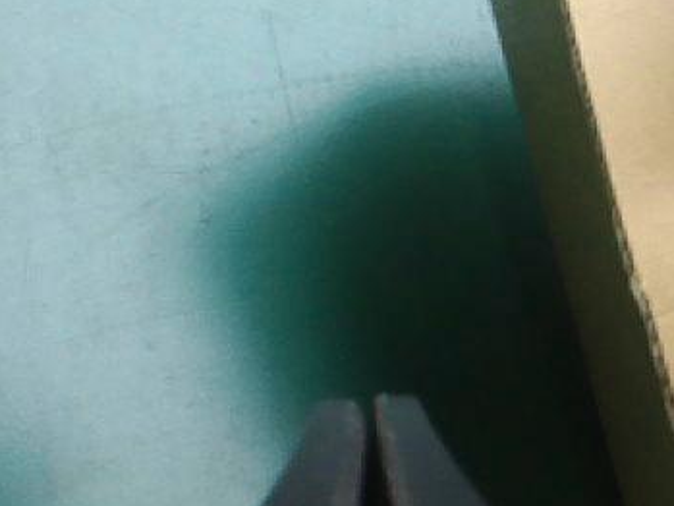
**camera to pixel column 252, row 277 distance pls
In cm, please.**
Roughly 26.1 cm

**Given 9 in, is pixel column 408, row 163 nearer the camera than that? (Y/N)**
N

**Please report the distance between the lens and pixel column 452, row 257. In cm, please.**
Roughly 29.0 cm

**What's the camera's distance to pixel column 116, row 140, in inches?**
Roughly 9.9 in

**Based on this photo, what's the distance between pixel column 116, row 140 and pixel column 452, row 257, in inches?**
Roughly 4.2 in

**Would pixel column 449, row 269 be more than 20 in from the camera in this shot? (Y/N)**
N

